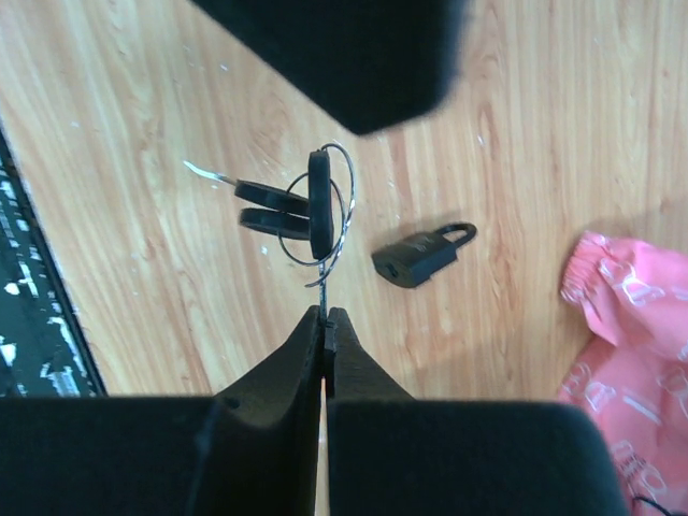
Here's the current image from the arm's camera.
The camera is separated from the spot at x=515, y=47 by 40.9cm.
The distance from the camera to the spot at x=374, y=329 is 42.0cm.
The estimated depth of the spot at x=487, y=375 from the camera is 49.3cm.
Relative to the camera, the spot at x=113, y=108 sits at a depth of 29.7cm.
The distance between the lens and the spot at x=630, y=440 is 50.3cm.
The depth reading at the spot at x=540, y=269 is 48.7cm.
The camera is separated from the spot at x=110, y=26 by 28.6cm.
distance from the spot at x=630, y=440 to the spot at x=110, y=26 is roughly 61.5cm
